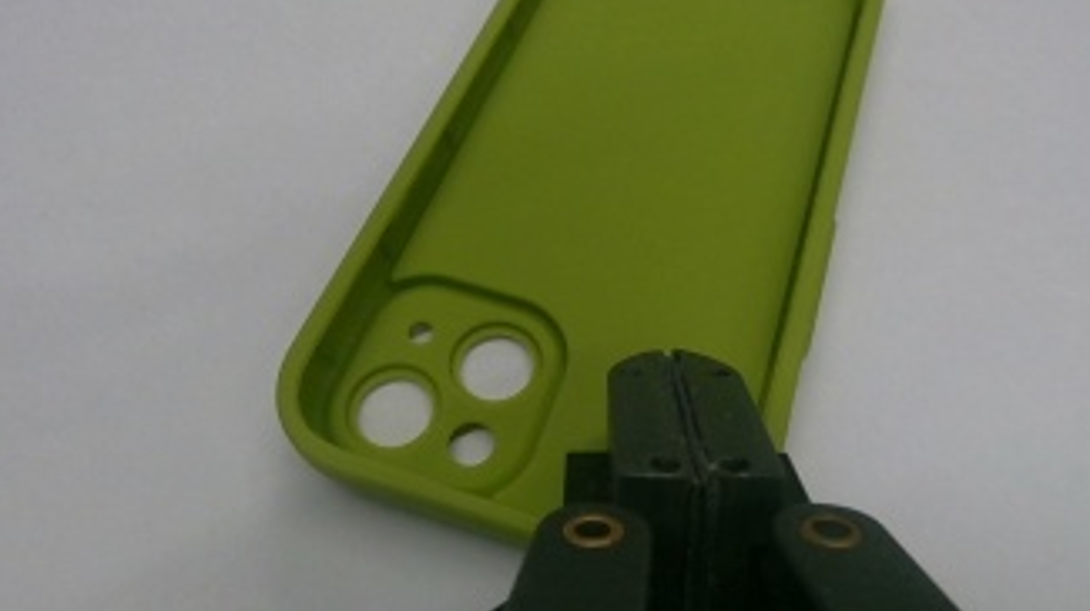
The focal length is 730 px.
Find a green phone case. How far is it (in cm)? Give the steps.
Pixel: (602, 226)
Edges: (389, 188), (819, 279)
Apparent size = √((819 - 389)² + (279 - 188)²) = 440 px
True size ≈ 8.0 cm
Distance from the camera = focal length × true size / apparent size = 730 × 8.0 / 440 = 13.3 cm
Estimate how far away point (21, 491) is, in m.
0.116
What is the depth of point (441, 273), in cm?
13.2
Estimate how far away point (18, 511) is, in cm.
11.4
